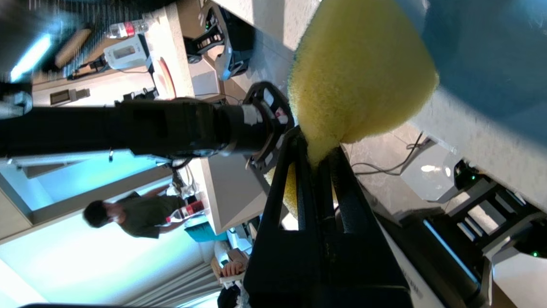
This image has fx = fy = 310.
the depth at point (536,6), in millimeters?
Around 174 mm.
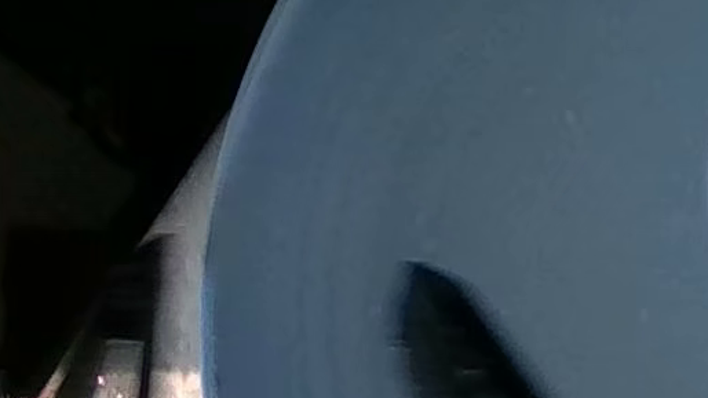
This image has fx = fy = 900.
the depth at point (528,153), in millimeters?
Around 172 mm.
